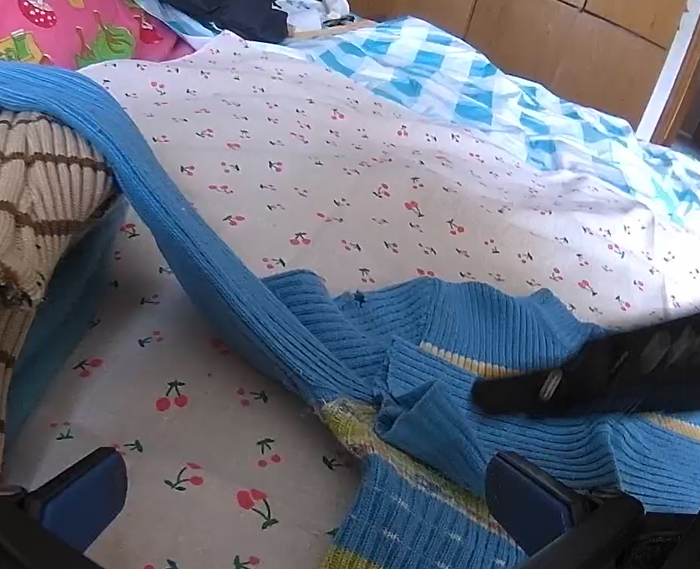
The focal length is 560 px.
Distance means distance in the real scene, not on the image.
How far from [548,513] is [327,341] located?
0.171 m

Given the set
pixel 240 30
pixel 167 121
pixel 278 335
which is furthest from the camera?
pixel 240 30

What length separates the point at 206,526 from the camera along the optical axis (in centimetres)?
18.0

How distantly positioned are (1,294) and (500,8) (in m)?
2.283

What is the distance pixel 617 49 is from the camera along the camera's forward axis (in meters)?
1.971

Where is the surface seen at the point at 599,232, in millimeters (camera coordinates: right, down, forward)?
(239, -52, 497)

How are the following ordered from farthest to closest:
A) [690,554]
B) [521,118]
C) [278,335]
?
[521,118], [278,335], [690,554]

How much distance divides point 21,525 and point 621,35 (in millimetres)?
2444

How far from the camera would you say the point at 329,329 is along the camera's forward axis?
268 millimetres

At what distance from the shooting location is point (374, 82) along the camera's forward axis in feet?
2.458

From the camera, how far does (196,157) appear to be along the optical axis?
1.336 feet

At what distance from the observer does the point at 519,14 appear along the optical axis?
1999 mm

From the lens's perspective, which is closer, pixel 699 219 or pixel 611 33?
pixel 699 219

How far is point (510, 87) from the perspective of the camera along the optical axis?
3.205 ft

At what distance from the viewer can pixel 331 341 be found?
26.5 cm

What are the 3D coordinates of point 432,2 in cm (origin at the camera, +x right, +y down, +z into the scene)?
(35.0, -114.9, 206.1)

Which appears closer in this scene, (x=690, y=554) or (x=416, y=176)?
(x=690, y=554)

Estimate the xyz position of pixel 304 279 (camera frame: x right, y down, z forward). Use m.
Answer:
(-0.023, -0.002, 0.277)

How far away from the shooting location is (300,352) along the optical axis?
22.6cm

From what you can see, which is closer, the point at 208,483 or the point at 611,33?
the point at 208,483

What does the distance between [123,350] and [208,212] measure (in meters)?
0.135

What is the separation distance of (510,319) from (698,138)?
5.299 meters

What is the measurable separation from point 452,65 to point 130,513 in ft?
3.413
